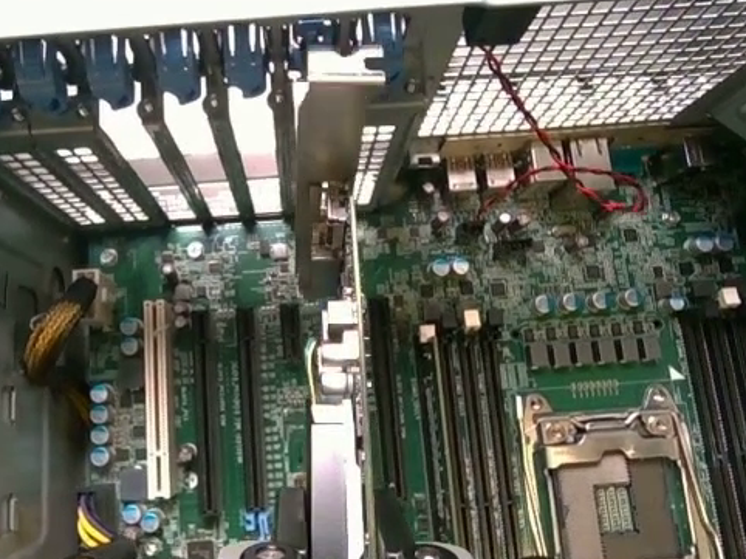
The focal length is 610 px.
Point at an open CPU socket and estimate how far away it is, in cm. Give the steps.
Location: (615, 491)
Edges: (528, 515), (702, 500)
Size in pixels = sqrt((702 - 528)^2 + (515 - 500)^2) = 175 px
Actual size ≈ 7.7 cm
Depth = focal length * actual size / size in pixels = 610 * 7.7 / 175 = 26.8 cm
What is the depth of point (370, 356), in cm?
28.0
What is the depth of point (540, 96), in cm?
23.3
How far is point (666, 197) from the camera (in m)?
0.29
